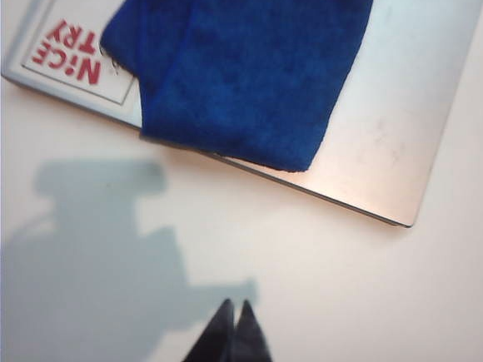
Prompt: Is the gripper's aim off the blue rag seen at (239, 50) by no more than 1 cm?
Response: no

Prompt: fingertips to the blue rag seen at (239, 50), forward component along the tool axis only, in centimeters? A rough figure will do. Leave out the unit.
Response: 21

